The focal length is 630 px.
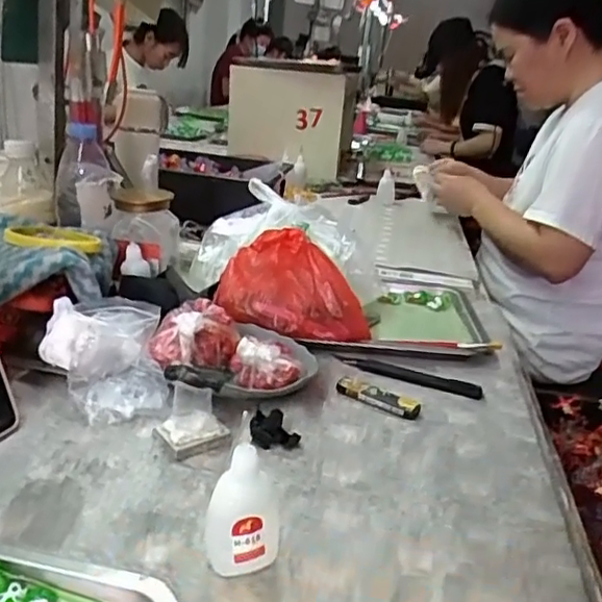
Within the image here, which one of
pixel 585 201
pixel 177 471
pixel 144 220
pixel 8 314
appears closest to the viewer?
pixel 177 471

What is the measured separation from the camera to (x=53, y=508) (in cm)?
42.3

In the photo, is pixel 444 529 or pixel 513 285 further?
pixel 513 285

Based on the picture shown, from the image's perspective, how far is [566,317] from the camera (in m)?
1.087

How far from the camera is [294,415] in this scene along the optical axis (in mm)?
551

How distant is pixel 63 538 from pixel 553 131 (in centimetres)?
100.9

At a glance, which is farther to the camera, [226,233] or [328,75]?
[328,75]

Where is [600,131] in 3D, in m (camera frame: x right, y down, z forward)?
(0.457, -0.258, 0.963)

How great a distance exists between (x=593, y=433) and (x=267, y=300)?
1.955 ft

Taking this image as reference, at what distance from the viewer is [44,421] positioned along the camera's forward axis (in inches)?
20.04

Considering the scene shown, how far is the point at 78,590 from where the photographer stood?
0.344m

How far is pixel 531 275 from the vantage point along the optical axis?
1.085 metres

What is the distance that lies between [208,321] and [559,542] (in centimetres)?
33.7

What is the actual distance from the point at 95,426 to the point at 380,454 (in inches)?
9.11

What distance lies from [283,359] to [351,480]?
139 mm

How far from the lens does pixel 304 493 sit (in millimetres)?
451

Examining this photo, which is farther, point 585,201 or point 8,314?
point 585,201

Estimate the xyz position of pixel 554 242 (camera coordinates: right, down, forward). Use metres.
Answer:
(0.400, -0.093, 0.996)

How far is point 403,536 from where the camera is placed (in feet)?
1.367

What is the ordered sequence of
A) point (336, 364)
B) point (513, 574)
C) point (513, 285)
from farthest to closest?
point (513, 285) → point (336, 364) → point (513, 574)

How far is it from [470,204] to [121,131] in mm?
608

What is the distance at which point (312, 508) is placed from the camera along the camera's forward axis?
44.0 cm

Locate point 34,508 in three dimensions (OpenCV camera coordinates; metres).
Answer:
(-0.178, 0.139, 0.423)
